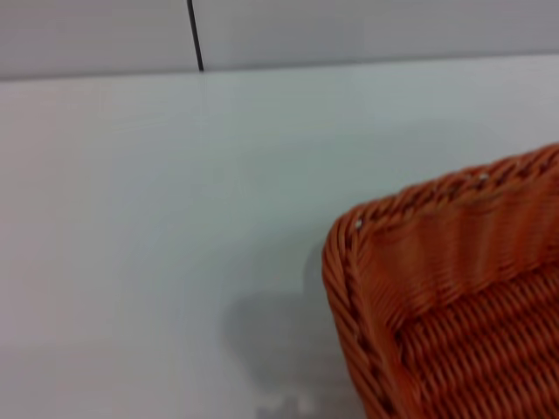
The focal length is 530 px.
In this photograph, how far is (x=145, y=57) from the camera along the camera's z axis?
1.660ft

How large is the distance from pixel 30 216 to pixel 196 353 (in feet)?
0.600

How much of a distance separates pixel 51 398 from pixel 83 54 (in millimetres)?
313

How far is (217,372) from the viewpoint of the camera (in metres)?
0.349

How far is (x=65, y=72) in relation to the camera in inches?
20.44

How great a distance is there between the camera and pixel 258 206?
1.372ft

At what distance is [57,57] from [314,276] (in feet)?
1.071

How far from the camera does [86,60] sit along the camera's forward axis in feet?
1.666

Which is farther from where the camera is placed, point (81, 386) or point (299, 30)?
point (299, 30)

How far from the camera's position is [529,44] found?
0.498 m

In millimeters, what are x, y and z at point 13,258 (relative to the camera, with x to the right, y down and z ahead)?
(-195, 35, 404)

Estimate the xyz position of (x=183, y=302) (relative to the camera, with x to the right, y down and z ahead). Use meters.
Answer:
(-0.063, 0.064, 0.376)

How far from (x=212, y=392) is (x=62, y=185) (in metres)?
0.217

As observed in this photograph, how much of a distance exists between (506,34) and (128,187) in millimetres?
363

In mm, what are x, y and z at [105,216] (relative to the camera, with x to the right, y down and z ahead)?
(-133, 4, 421)

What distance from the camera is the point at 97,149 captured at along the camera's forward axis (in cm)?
45.8

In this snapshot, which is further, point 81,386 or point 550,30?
point 550,30

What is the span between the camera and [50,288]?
1.275 feet

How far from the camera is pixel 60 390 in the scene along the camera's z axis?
0.344m

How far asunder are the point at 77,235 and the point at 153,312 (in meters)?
0.095
